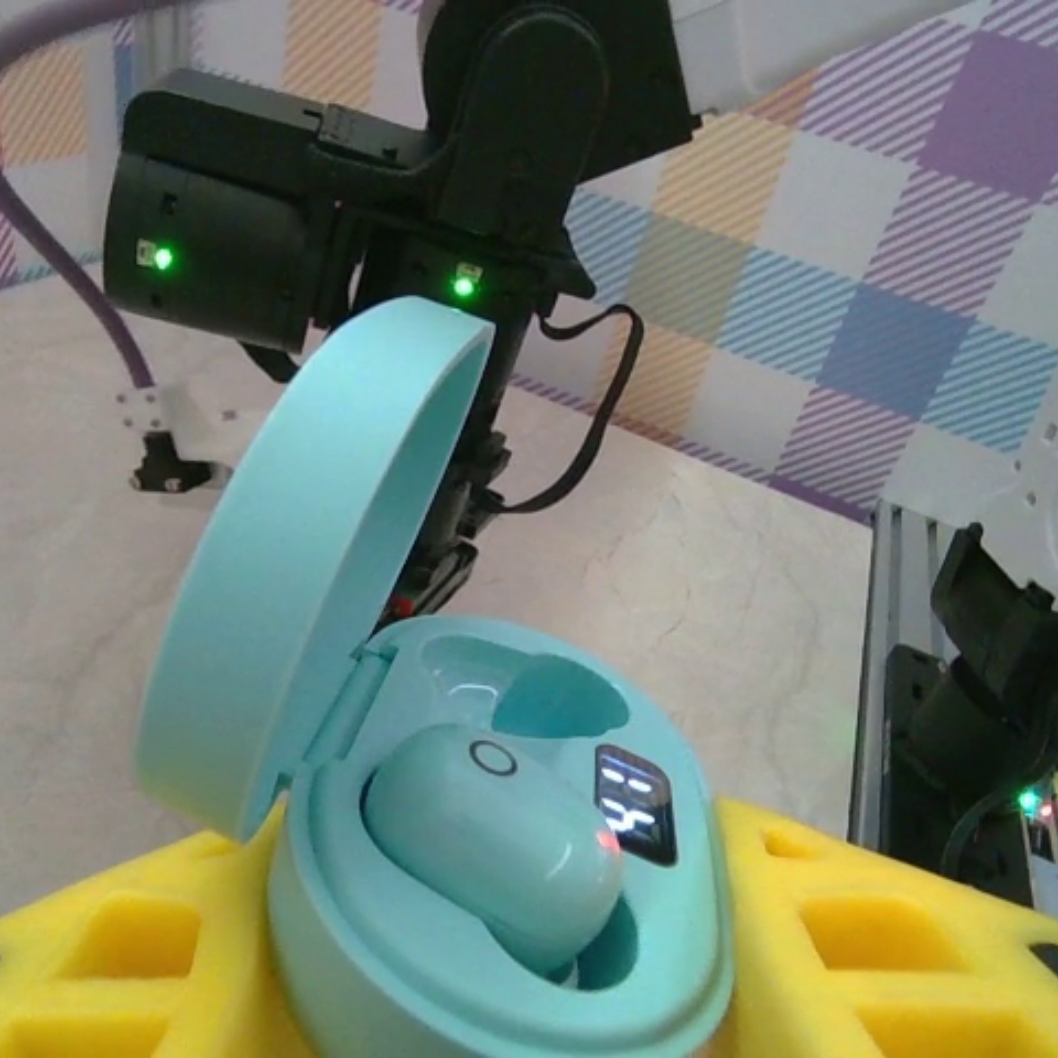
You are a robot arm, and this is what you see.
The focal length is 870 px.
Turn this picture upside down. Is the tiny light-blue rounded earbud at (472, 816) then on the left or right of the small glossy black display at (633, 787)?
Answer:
right
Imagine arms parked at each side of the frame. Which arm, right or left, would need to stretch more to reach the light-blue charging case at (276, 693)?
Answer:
right
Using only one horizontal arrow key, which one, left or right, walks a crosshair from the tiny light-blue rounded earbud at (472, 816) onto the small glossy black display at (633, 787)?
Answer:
right
